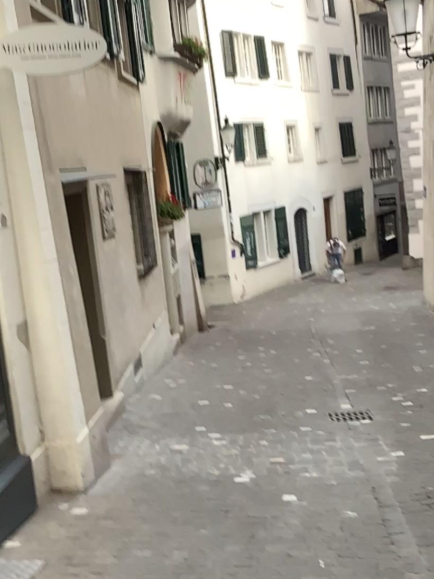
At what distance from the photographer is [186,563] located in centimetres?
396

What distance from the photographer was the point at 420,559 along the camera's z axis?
388cm

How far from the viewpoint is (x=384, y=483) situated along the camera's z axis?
5.01 meters

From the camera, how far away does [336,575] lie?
12.3ft

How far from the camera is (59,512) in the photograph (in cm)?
491
